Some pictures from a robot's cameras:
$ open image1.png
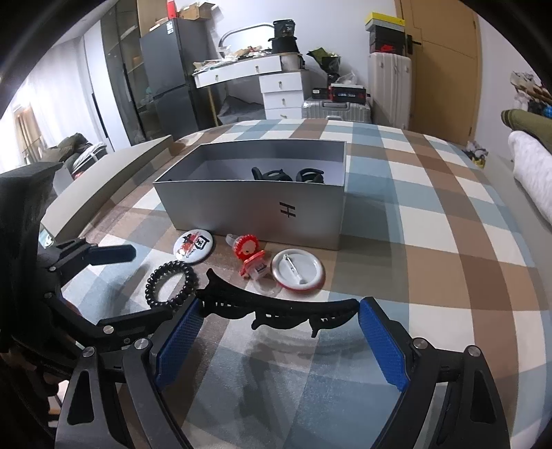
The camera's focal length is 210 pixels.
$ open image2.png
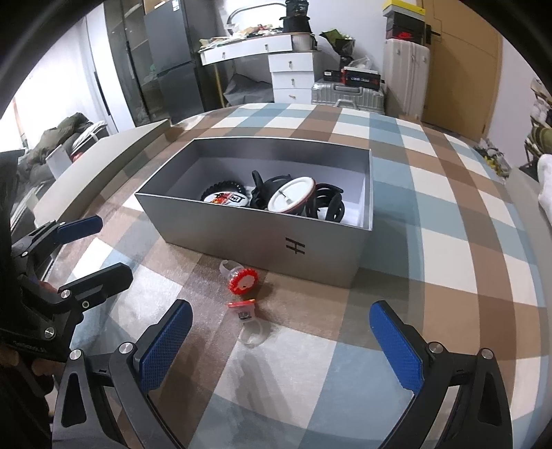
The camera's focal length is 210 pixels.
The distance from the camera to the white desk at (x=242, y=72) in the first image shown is one hundred twenty-eight centimetres.
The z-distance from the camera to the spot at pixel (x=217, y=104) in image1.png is one hundred seventy-five centimetres.
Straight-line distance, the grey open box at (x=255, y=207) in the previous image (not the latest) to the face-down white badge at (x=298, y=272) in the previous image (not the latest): six centimetres.
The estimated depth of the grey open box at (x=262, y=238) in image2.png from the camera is thirteen centimetres.
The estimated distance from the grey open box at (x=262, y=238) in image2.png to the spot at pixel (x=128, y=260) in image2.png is sixteen centimetres.
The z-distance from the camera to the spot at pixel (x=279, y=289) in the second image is fifteen centimetres.
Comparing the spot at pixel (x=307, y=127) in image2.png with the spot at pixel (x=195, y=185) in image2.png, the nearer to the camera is the spot at pixel (x=195, y=185) in image2.png.
